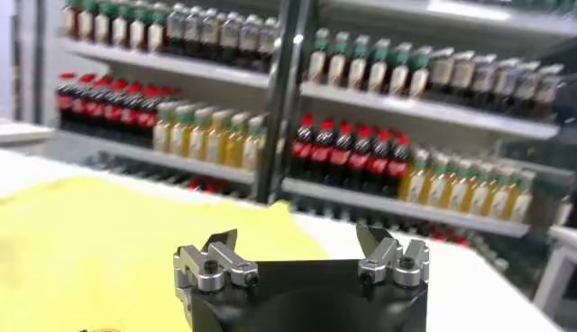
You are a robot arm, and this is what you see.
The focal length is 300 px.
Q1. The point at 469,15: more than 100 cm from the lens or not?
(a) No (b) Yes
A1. a

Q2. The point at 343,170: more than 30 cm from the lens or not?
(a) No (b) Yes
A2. b

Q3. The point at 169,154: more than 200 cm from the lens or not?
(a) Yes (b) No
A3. b

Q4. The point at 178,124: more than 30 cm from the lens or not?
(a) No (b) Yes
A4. b

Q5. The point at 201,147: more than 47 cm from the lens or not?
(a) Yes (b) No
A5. a

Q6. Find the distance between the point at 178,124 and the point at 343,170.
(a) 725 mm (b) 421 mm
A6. b

